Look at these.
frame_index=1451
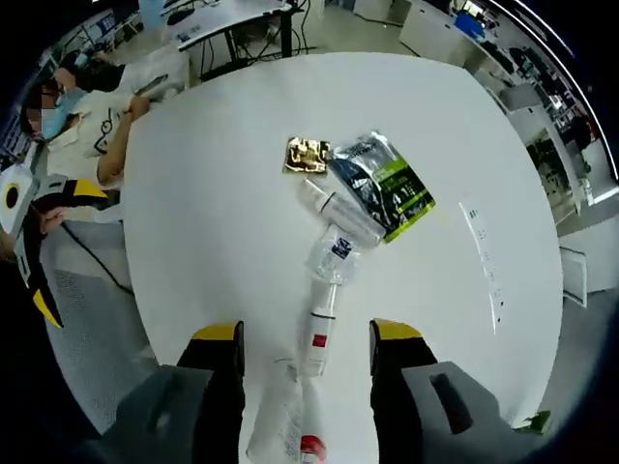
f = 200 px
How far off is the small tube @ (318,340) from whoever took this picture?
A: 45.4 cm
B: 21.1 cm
B
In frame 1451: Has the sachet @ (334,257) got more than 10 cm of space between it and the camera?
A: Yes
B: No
A
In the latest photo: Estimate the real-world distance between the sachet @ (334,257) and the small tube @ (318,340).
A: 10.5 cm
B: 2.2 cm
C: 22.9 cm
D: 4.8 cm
A
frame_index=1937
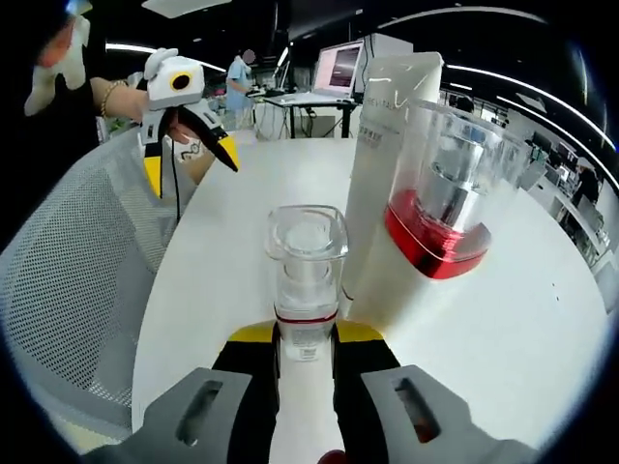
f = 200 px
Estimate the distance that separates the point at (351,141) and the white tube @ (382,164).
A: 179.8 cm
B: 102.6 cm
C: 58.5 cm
C
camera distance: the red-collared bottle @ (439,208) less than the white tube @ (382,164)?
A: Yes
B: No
A
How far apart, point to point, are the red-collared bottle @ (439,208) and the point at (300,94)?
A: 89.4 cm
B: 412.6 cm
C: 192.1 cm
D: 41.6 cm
A
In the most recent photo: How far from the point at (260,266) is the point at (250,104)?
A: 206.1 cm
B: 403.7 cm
A
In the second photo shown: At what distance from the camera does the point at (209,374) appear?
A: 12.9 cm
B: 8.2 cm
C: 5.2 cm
C
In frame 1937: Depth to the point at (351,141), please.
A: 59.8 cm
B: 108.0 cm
A
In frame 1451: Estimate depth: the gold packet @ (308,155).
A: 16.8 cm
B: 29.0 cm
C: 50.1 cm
B
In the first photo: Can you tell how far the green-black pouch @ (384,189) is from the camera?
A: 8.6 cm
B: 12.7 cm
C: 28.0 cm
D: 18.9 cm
C
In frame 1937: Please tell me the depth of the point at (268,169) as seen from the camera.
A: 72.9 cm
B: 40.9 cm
B
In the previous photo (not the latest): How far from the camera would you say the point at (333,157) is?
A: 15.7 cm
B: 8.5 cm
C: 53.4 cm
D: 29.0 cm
D
